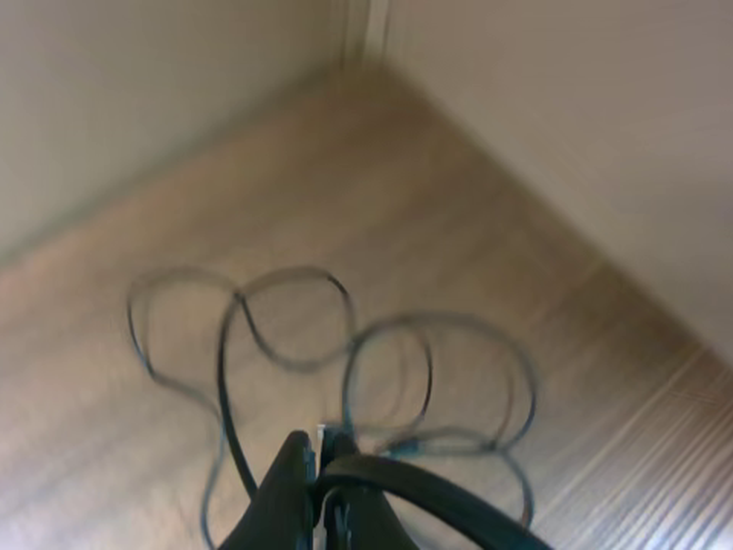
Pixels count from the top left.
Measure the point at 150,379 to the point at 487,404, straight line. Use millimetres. Around 317mm
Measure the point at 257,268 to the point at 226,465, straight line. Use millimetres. Around 193mm
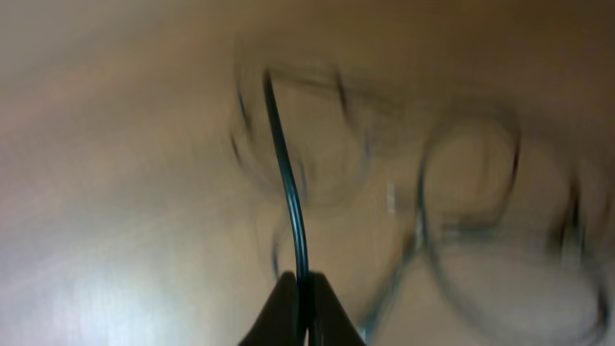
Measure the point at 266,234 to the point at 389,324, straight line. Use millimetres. Around 136mm
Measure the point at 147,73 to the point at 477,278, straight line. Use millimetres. Around 415mm
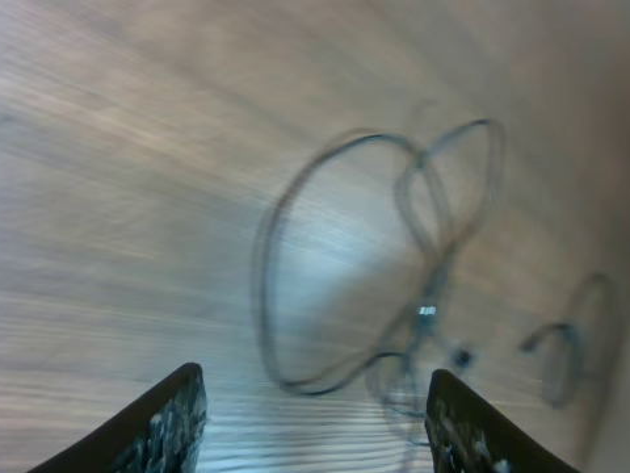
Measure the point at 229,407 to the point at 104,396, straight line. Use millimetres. Around 83mm
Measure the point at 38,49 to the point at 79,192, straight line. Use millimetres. Around 66mm
